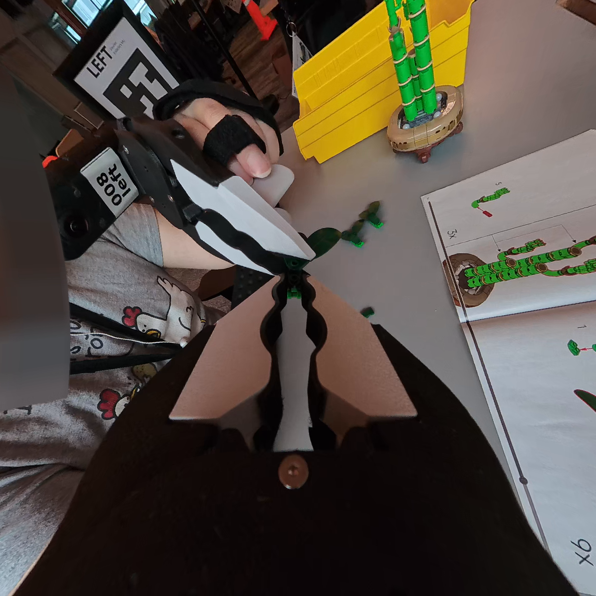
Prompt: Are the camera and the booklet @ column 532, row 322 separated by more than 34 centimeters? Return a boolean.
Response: False

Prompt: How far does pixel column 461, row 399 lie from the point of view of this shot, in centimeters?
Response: Estimated at 23.8 centimeters.

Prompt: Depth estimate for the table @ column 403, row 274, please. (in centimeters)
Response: Maybe 32.3 centimeters.

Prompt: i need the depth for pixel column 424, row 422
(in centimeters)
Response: It's roughly 6.3 centimeters from the lens.

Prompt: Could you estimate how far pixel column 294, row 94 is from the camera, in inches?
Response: Close to 51.6 inches.

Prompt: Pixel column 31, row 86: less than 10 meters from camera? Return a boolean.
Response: True

